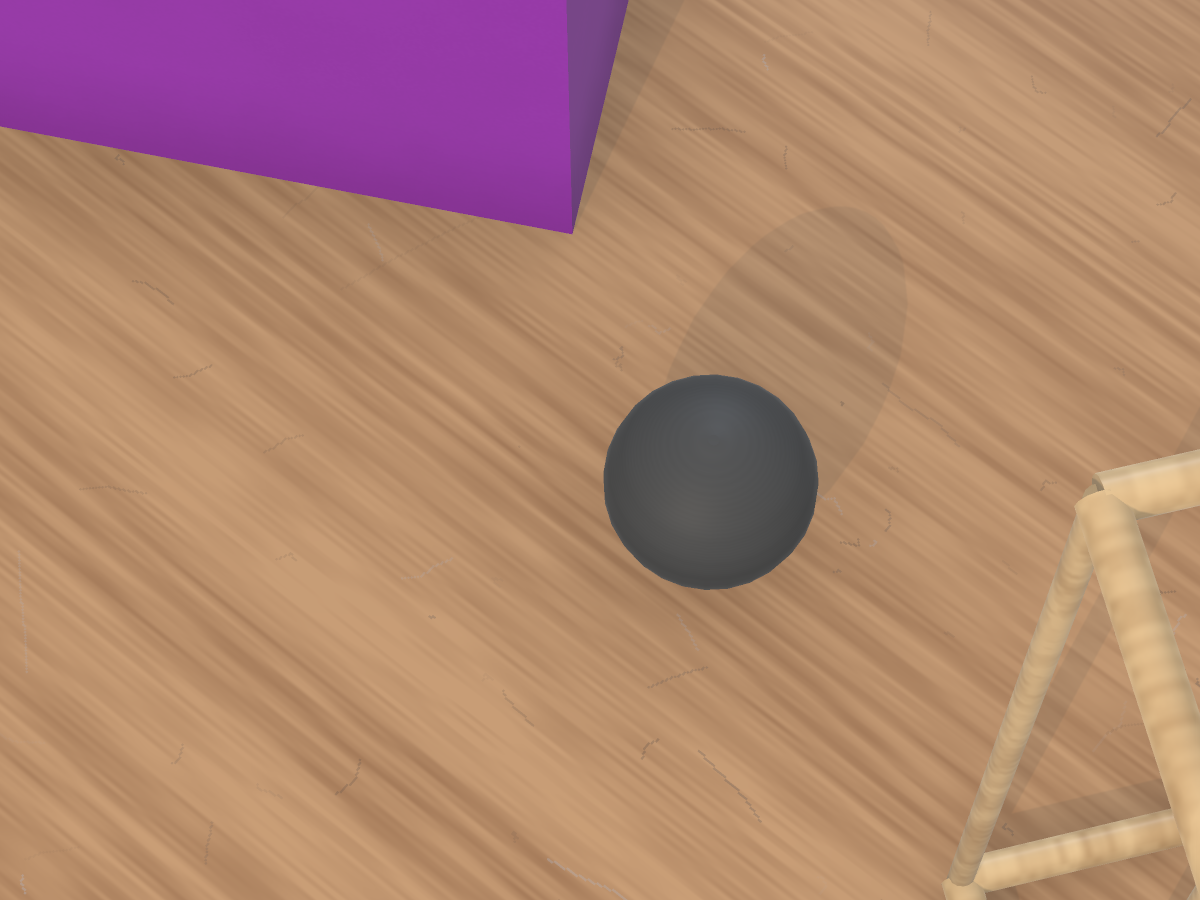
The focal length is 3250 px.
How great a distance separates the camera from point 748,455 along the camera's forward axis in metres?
0.584

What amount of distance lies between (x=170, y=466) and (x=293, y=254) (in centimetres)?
5.0

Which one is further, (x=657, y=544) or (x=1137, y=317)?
(x=1137, y=317)

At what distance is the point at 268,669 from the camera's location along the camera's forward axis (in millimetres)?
610

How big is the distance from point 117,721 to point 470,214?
123 millimetres

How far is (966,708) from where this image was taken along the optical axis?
606mm

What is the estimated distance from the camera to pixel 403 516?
621 mm

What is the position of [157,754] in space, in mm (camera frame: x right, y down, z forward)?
(-82, 56, 603)

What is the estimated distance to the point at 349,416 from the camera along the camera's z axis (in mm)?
630

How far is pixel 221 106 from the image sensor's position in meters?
0.626

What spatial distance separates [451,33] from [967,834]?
0.168 meters

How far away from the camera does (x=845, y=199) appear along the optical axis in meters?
0.647

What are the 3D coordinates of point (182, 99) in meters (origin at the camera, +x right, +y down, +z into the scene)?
(-0.080, -0.068, 0.627)

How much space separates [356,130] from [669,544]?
104 millimetres

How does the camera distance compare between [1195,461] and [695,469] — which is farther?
[695,469]

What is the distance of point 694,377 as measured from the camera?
59.8 cm

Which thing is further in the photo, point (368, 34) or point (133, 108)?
point (133, 108)
